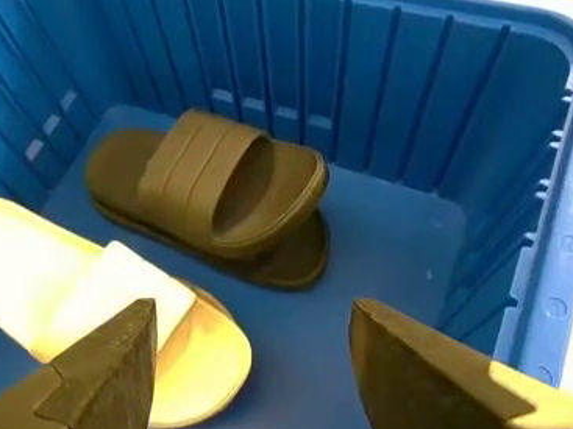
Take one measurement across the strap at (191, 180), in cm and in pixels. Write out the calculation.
Real size ≈ 9.2 cm
Edges: (164, 230), (224, 119)
Apparent size = √((224 − 164)² + (230 − 119)²) = 126 px
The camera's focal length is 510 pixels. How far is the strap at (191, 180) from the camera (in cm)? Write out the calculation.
Distance = focal length × real size / apparent size = 510 × 9.2 / 126 = 37.2 cm
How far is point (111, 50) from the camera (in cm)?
48.8
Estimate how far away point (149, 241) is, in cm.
46.8
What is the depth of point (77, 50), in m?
0.485
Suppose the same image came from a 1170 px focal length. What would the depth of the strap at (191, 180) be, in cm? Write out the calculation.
Distance = focal length × real size / apparent size = 1170 × 9.2 / 126 = 85.4 cm
